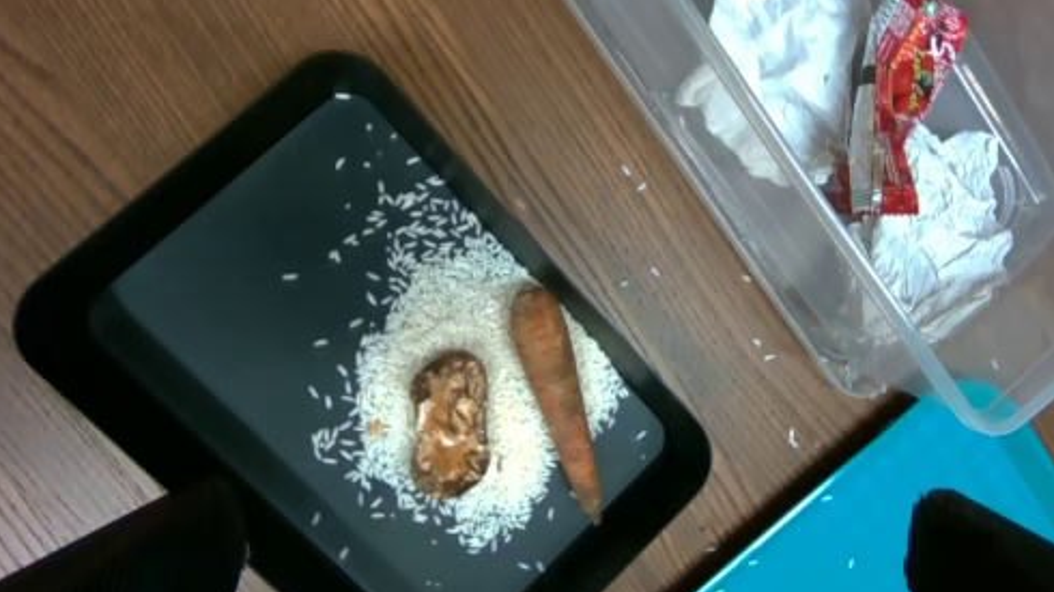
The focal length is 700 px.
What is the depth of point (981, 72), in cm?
39.8
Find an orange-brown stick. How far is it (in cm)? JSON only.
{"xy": [540, 334], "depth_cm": 32.9}
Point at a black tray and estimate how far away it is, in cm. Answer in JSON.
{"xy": [168, 332], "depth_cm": 31.9}
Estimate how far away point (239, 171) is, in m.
0.322
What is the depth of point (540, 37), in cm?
35.7
